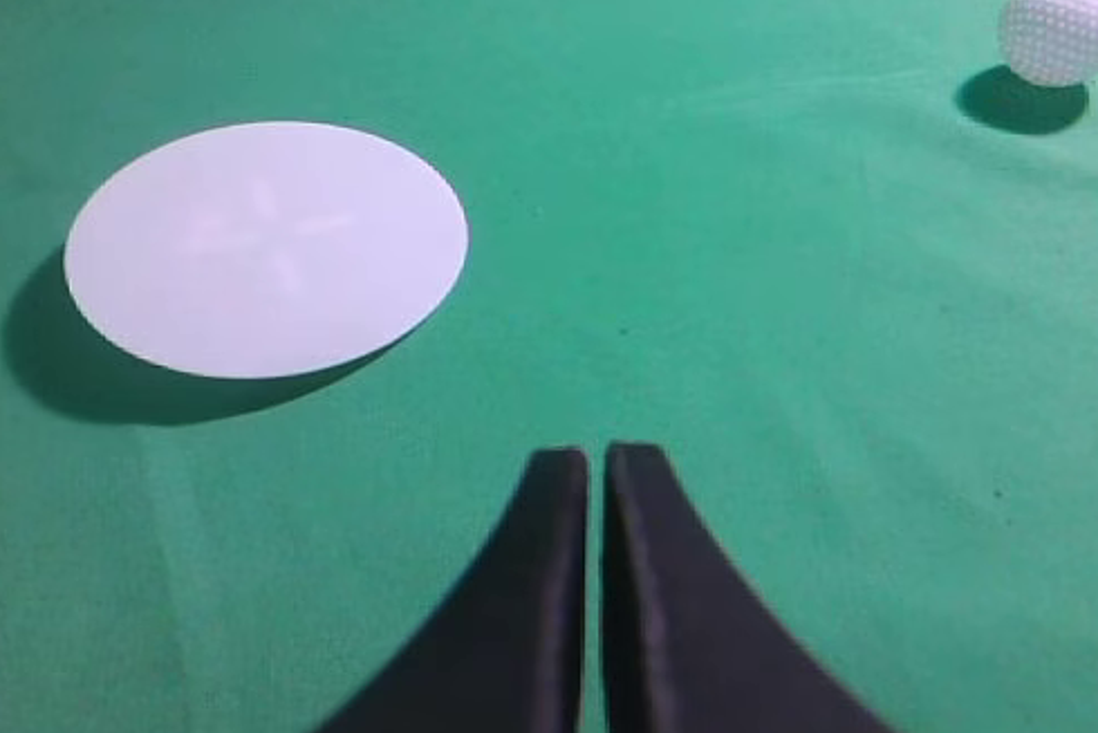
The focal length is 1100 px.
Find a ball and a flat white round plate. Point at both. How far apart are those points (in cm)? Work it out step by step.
Ball: pixel (1061, 30), depth: about 37.2 cm
Flat white round plate: pixel (267, 249), depth: about 34.0 cm
Gap in the image plane: about 26.8 cm
Depth gap = 37.2 - 34.0 = 3.2 cm
Straight-line distance = sqrt(gap in the image plane^2 + depth gap^2) = sqrt(26.8^2 + 3.2^2) = 27.0 cm
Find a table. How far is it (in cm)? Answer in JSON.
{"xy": [760, 301], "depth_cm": 32.2}
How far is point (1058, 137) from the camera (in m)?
0.38
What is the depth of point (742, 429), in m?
0.29
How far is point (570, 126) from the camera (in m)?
0.40
